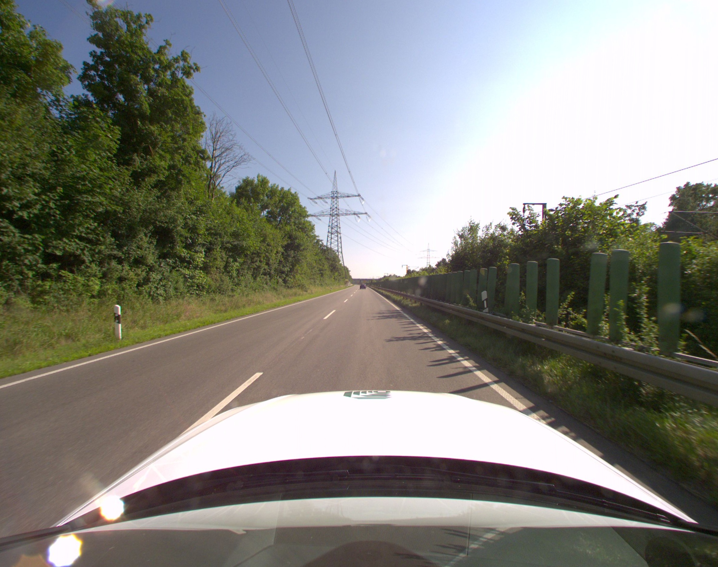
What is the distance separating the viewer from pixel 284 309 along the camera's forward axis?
1813 centimetres

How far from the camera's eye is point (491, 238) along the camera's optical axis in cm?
1362

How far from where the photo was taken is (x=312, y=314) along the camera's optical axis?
1447cm

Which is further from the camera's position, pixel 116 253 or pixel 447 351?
pixel 116 253

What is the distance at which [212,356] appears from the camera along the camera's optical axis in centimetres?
618

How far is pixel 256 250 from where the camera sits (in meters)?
23.8

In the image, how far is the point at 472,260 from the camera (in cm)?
1511

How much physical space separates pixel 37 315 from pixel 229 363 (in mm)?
7618

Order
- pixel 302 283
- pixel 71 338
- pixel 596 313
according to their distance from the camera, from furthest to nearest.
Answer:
pixel 302 283, pixel 71 338, pixel 596 313

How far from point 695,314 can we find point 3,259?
1627 centimetres

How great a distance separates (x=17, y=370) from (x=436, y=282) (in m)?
13.2

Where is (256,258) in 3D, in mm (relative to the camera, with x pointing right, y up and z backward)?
(-8629, 2082, -24474)

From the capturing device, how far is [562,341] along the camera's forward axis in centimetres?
441

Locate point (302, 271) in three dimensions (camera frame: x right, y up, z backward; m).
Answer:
(-8.91, 1.90, -45.70)

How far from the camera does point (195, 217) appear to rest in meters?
15.9

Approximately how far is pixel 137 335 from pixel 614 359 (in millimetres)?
11021

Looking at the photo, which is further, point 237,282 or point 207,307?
point 237,282

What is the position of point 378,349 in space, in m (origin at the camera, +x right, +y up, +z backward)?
(0.47, -1.53, -6.69)

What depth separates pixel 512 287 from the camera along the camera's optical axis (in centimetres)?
653

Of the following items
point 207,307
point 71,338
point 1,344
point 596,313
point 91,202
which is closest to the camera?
point 596,313

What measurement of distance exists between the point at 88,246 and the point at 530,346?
14.4 m

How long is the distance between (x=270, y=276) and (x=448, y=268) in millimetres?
20200
